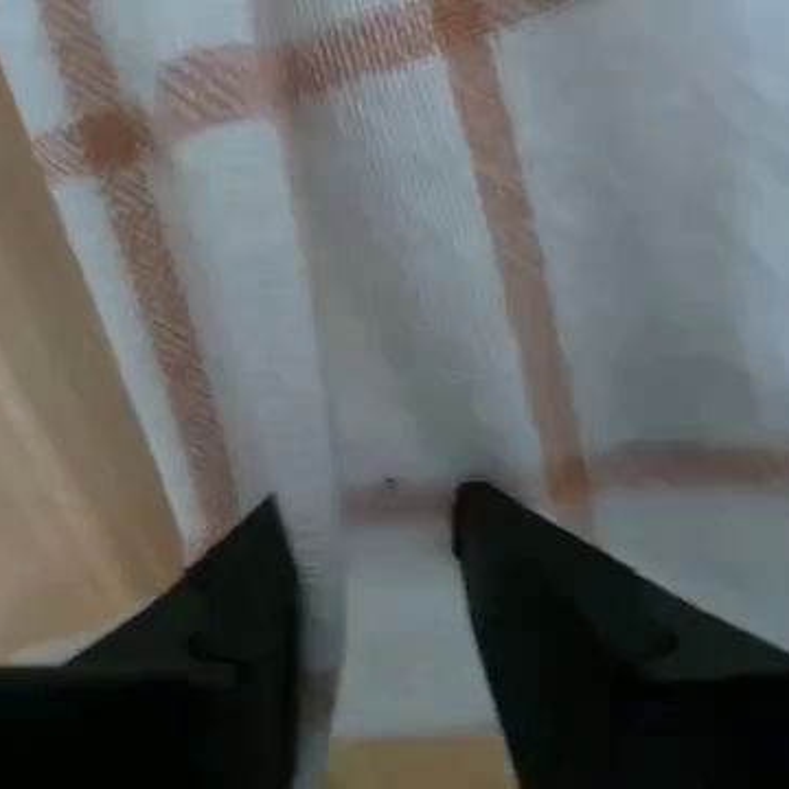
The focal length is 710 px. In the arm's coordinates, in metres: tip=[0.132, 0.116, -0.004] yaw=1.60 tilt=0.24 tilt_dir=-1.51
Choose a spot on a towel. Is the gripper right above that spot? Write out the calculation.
Towel: at (362, 494)
Going straight down, the gripper lands at: (394, 516)
Offset right in the image ≈ -0.005 m
Offset up in the image ≈ 0.003 m
Image right, in the arm's axes = (cos(yaw), sin(yaw)) = (cos(1.60), sin(1.60)) = (-0.029, 1.000)
Image up, in the arm's axes = (-sin(yaw), cos(yaw)) = (-1.000, -0.029)
Move = offset right × image right + offset up × image up = -0.005 × (-0.029, 1.000) + 0.003 × (-1.000, -0.029) = (-0.003, -0.005) m
Goal = tip + move = (0.132, 0.116) + (-0.003, -0.005) = (0.129, 0.111) m
Distance to move = √((-0.003)² + (-0.005)²) = 0.006 m
Lined up (within 0.02 m)? 0.006 < 0.02, so yes
